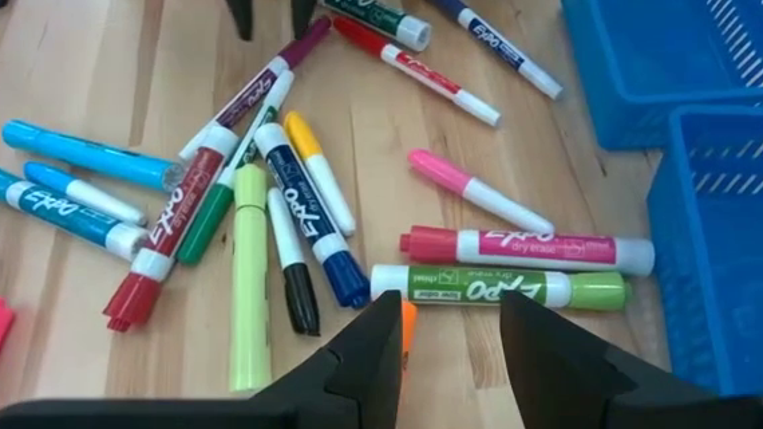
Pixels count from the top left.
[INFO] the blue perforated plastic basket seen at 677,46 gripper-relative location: right by 15.9 cm, up by 7.0 cm, forward by 20.3 cm
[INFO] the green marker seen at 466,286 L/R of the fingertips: right
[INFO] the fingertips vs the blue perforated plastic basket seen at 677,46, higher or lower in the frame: lower
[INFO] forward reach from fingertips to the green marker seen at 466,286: 8.6 cm
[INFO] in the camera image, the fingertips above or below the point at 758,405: above
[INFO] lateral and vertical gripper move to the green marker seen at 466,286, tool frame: right by 1.5 cm, down by 3.9 cm
